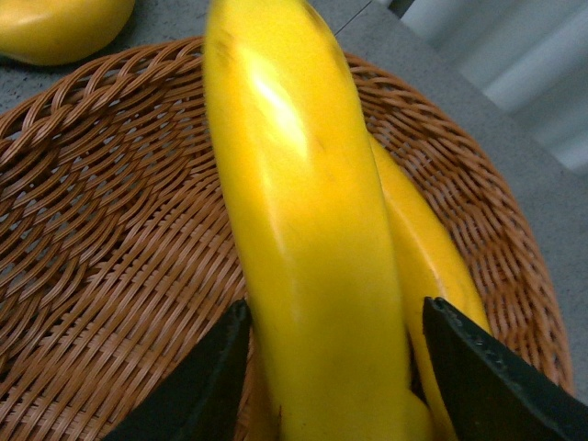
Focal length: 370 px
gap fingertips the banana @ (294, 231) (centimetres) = 2.8
